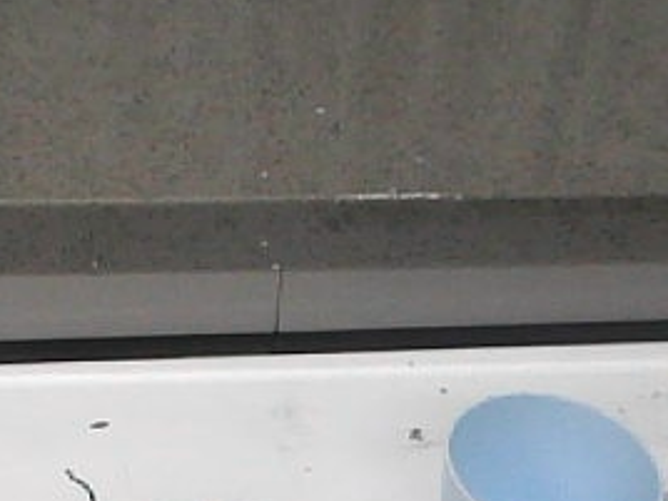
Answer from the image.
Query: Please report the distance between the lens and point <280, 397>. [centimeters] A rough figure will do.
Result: About 58 centimeters from the camera.
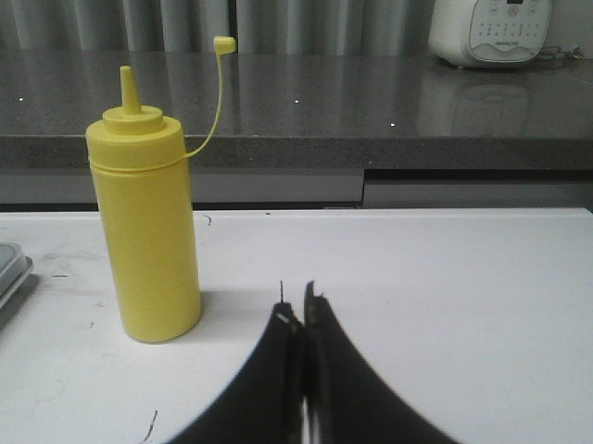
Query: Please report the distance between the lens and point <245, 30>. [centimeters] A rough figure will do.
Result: About 106 centimeters from the camera.
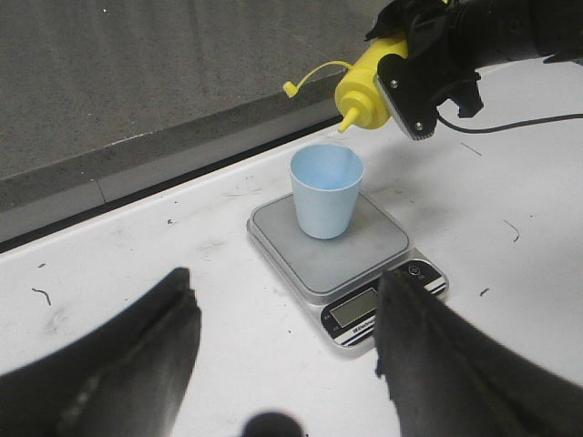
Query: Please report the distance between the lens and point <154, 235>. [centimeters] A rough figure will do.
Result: About 54 centimeters from the camera.
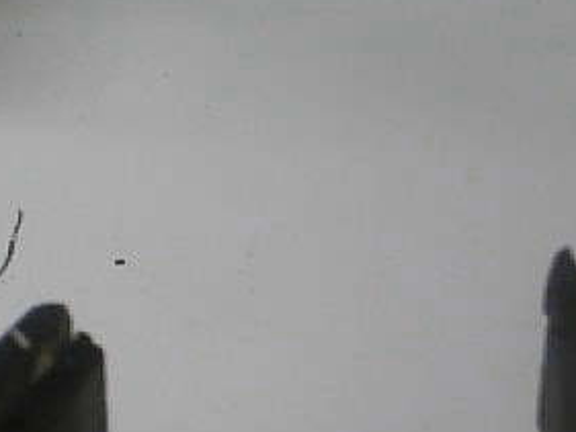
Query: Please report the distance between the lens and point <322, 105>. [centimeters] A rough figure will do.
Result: About 36 centimeters from the camera.
